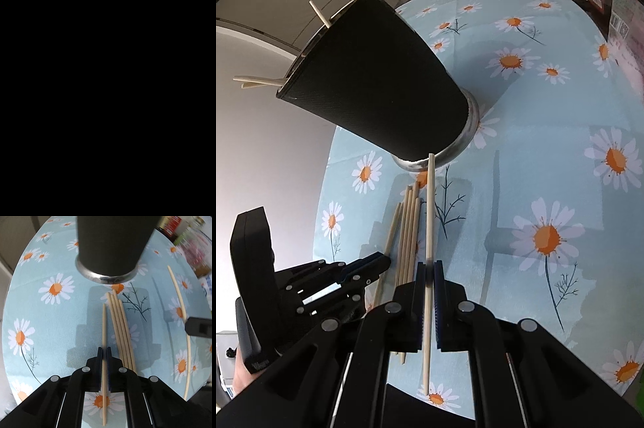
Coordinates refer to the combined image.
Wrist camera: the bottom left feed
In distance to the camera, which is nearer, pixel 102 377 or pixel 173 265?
pixel 102 377

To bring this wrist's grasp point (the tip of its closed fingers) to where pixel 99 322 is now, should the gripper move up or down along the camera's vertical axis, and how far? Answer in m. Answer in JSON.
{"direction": "up", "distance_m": 0.038}

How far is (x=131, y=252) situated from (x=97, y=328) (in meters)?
0.113

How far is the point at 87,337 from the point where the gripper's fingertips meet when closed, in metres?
0.030

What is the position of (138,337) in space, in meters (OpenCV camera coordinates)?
(0.048, 0.022, 0.140)

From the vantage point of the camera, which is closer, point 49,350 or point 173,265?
point 49,350

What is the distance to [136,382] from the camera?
0.203ft

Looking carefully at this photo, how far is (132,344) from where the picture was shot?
0.137 m

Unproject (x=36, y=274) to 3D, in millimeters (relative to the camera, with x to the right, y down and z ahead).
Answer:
(-132, -93, 145)

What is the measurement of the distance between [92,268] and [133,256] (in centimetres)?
6.3

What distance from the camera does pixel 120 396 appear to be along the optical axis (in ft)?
0.380

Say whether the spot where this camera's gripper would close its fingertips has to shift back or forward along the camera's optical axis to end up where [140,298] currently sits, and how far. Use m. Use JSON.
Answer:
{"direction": "forward", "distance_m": 0.027}

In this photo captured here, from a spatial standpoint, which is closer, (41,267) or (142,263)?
(41,267)

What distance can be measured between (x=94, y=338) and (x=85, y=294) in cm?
6.7

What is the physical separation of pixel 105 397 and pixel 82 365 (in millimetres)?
59

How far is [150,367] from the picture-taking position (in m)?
0.132

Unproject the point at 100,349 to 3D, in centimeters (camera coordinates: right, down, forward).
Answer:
(-0.7, 3.2, 11.7)

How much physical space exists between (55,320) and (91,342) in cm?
6.0

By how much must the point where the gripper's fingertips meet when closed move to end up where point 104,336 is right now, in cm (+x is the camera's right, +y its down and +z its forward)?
(-0.1, -1.9, 0.5)

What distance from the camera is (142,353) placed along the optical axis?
135 mm

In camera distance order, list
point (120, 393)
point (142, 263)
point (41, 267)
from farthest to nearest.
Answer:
point (142, 263) → point (41, 267) → point (120, 393)

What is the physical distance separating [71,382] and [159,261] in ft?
0.951

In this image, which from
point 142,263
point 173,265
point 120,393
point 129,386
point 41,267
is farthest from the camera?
point 173,265

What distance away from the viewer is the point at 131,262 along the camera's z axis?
0.423 feet

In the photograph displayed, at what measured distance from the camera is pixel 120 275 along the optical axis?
0.498 feet

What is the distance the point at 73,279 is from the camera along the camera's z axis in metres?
0.150

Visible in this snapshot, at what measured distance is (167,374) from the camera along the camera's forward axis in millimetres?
132
